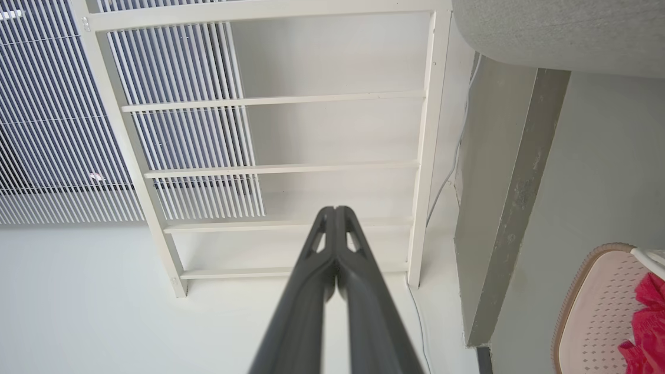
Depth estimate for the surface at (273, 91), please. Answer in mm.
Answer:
Roughly 971 millimetres from the viewpoint.
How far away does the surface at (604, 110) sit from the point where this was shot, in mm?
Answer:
Looks like 500 millimetres.
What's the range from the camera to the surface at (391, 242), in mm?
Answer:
1050 millimetres, roughly.
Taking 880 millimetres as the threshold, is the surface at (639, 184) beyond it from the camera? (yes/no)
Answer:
no
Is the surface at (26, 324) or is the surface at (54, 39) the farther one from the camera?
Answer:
I think the surface at (26, 324).
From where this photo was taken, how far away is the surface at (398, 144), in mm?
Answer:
It's 1046 millimetres away.
